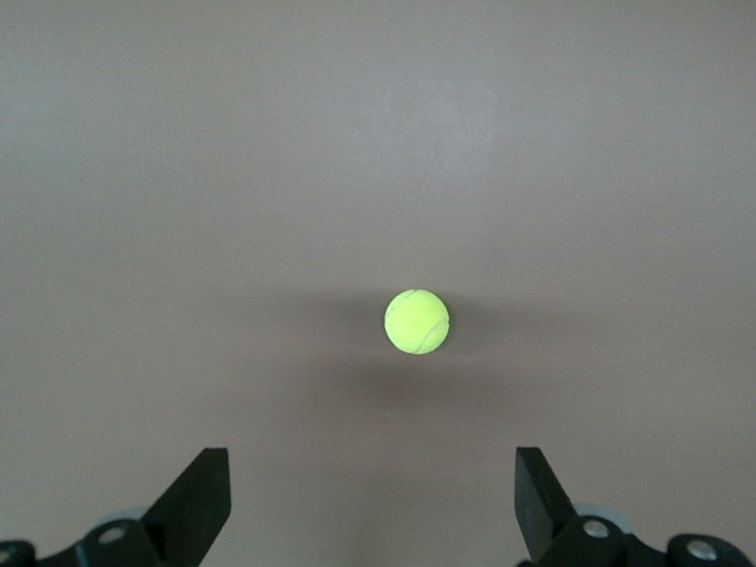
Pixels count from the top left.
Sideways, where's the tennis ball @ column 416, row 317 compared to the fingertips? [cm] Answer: 2.1 centimeters to the right
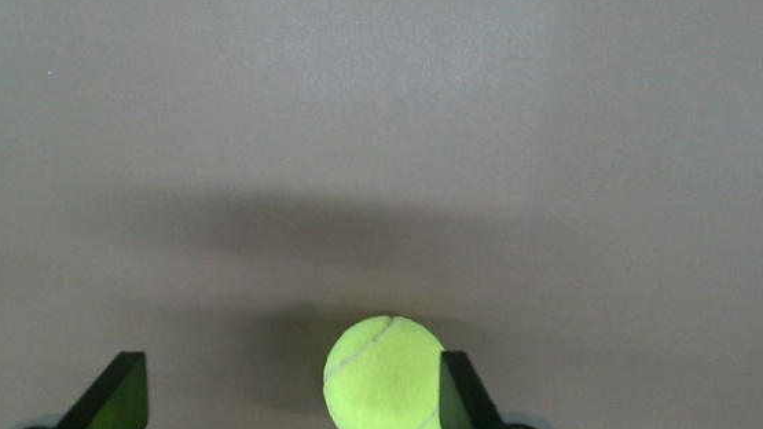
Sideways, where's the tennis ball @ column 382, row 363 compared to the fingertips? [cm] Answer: 3.6 centimeters to the right
